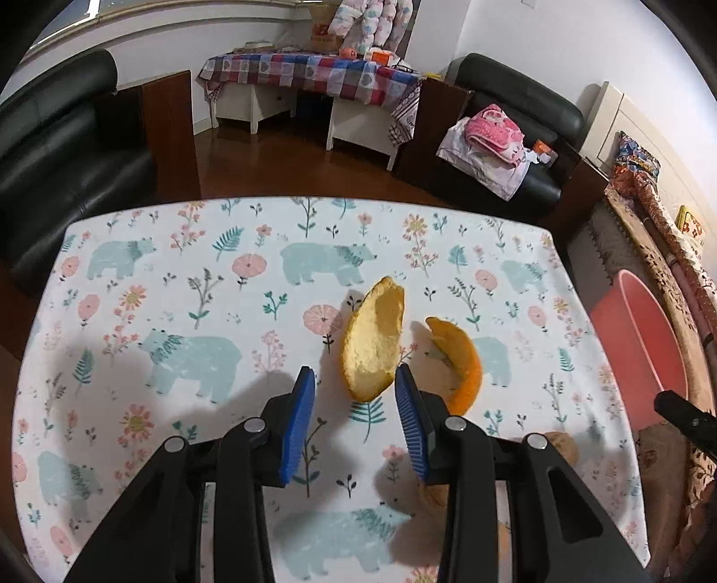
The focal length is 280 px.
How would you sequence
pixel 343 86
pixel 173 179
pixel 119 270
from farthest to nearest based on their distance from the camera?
pixel 343 86 → pixel 173 179 → pixel 119 270

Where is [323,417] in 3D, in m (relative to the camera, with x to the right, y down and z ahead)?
(-0.017, 0.057, 0.131)

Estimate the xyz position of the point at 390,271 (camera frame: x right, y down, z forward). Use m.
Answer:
(0.025, -0.023, 0.195)

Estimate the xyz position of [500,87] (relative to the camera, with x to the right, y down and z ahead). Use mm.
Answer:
(800, -1202, 1014)

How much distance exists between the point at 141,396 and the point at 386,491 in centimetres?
13.9

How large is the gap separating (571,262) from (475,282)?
122.2cm

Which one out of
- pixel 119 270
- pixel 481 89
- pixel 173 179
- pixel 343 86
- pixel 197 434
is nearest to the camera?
pixel 197 434

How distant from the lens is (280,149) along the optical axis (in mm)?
1287

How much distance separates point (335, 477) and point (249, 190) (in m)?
1.17

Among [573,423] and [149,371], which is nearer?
[149,371]

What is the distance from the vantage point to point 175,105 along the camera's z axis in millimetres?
524

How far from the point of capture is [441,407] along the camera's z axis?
0.09 meters

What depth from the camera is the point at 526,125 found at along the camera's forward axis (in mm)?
1051

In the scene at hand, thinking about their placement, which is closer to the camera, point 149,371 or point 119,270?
point 149,371

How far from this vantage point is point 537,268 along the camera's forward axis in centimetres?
24.0

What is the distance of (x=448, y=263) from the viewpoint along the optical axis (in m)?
0.21

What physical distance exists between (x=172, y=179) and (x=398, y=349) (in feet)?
3.08

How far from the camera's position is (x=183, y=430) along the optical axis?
0.359ft

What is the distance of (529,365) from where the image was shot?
0.568 ft

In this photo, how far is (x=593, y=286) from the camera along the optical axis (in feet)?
2.58

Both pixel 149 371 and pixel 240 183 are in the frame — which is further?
pixel 240 183

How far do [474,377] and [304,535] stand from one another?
118 millimetres

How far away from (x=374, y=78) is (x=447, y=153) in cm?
48.1
